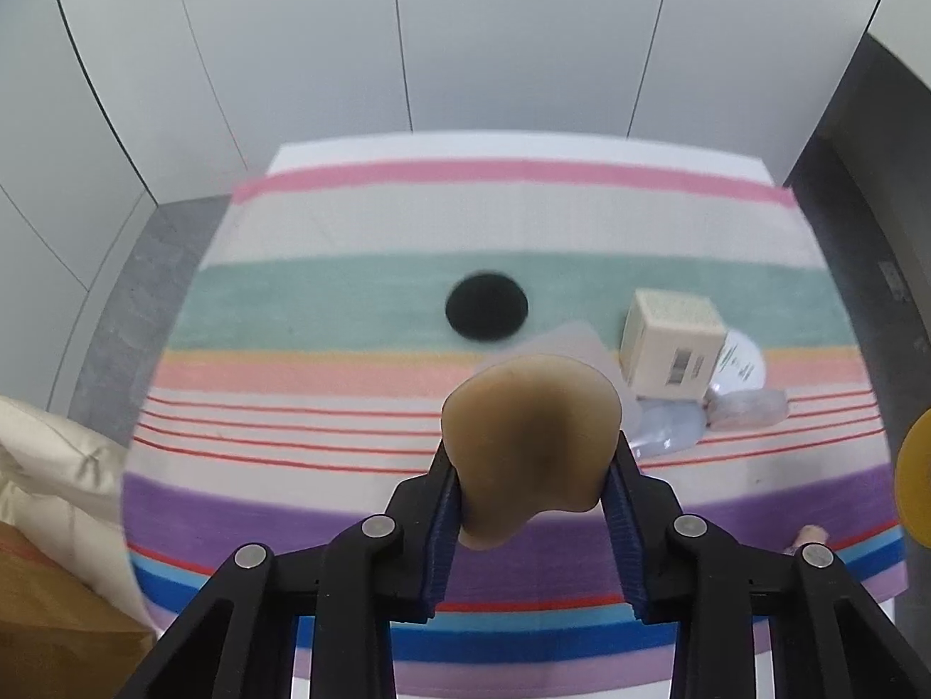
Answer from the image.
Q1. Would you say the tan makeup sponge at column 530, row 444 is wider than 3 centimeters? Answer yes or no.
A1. yes

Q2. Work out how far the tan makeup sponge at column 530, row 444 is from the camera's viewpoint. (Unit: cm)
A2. Roughly 9.9 centimeters.

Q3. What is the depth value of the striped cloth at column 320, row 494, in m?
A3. Maybe 0.234 meters.

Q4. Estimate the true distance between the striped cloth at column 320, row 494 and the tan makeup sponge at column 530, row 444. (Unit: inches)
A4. Approximately 7.8 inches.

